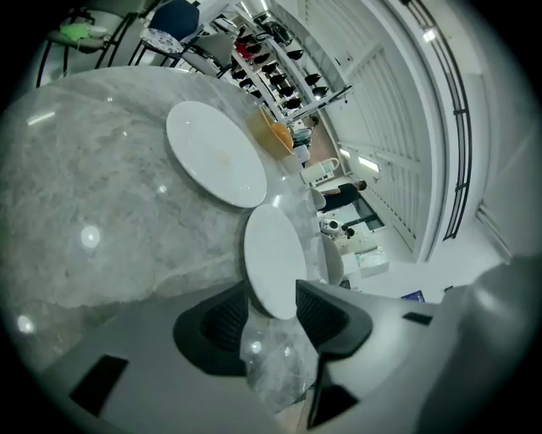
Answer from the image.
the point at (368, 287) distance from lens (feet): 6.9
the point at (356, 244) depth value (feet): 8.6
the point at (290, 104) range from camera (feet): 4.7
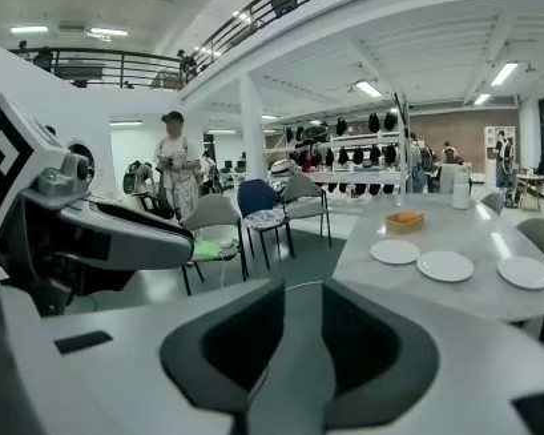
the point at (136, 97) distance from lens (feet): 12.0
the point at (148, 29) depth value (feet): 12.0
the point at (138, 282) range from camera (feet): 6.5
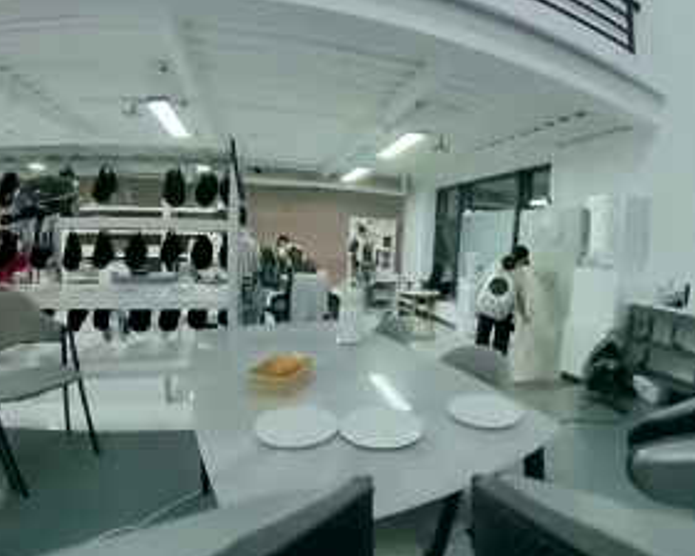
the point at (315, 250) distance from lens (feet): 19.3
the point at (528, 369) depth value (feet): 11.5
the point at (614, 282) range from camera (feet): 8.2
